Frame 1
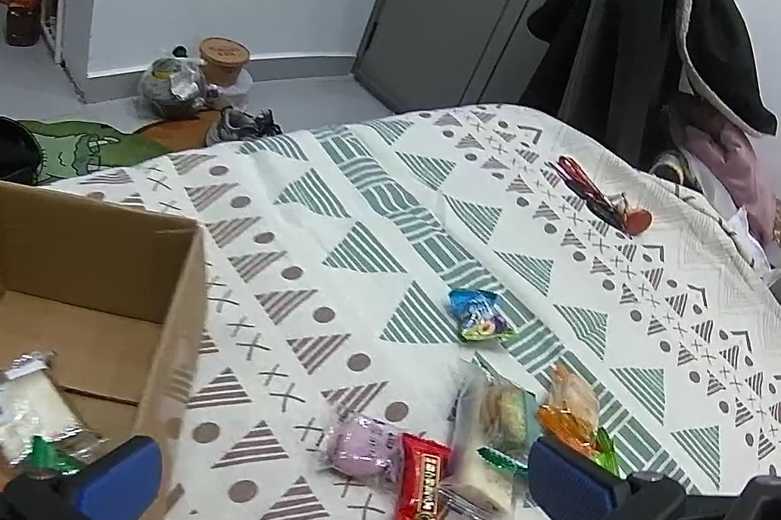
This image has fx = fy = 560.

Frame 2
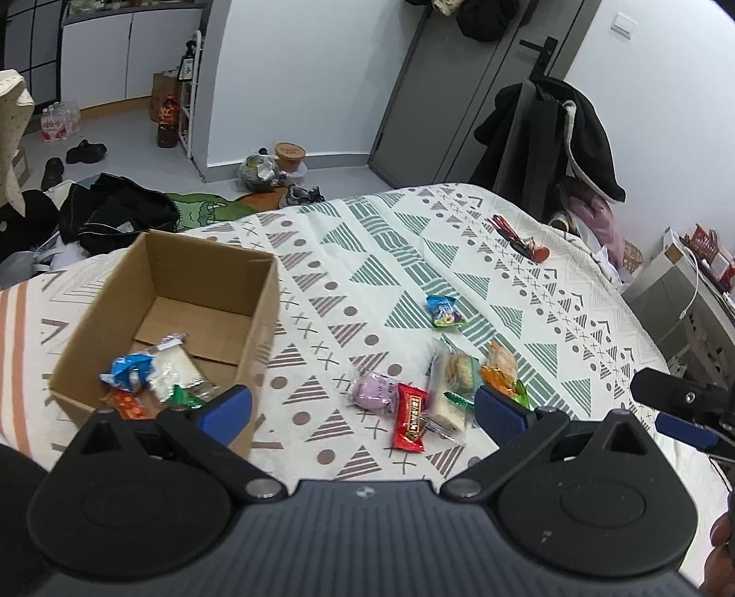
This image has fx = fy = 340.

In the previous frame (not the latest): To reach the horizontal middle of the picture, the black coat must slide left.
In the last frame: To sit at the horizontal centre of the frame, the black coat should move left.
